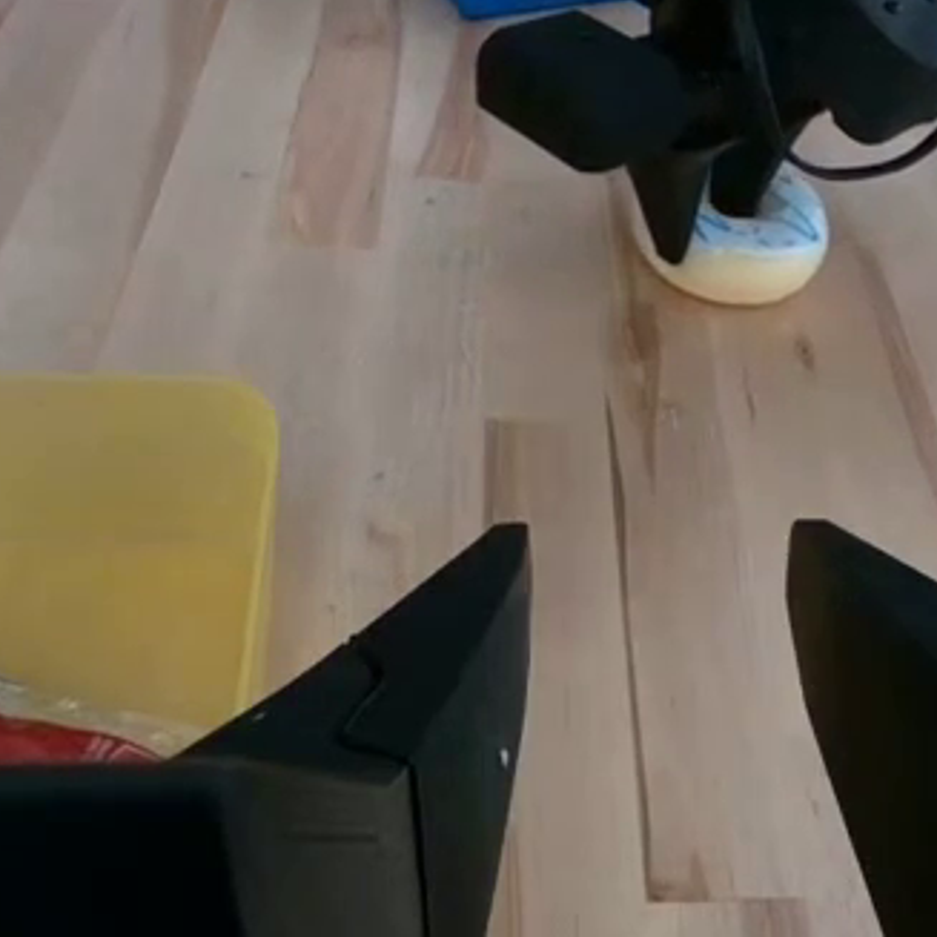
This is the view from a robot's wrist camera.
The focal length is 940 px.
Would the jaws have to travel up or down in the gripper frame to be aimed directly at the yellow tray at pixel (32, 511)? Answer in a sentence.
In the end effector's frame, the vertical direction toward the yellow tray at pixel (32, 511) is down.
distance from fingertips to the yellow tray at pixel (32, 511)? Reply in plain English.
Straight-line range from the fingertips to the yellow tray at pixel (32, 511): 22.6 cm.
